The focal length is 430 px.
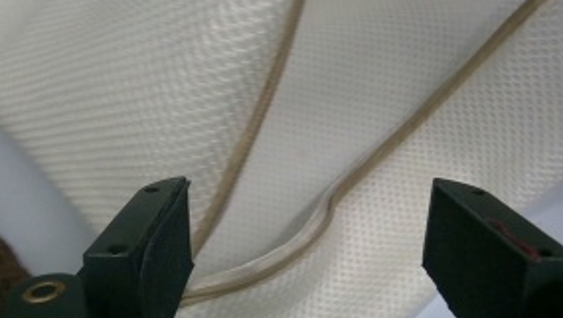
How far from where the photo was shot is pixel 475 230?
3.25 inches

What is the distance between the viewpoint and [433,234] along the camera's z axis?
0.326ft

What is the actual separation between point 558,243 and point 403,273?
148 millimetres

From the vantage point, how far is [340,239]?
0.21 meters

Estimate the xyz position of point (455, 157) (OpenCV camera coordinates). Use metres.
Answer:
(0.092, -0.001, 0.229)

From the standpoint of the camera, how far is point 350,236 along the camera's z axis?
0.698 feet

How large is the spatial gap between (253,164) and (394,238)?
0.08 meters

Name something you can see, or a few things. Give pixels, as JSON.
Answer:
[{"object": "cream mesh bag", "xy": [402, 99]}]

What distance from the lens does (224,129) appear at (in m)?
0.15

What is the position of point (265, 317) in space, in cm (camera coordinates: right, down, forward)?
(-0.7, 6.7, 17.6)

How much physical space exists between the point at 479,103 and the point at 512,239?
0.565 ft

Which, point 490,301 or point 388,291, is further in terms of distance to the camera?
point 388,291

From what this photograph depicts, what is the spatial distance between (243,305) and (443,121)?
144 millimetres

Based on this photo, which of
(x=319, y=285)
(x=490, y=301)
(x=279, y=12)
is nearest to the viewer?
(x=490, y=301)

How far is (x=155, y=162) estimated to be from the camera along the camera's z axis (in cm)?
15.4

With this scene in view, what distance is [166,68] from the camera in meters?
0.15

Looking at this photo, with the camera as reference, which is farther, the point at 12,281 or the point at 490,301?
the point at 12,281

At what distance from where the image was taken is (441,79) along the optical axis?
0.757 ft
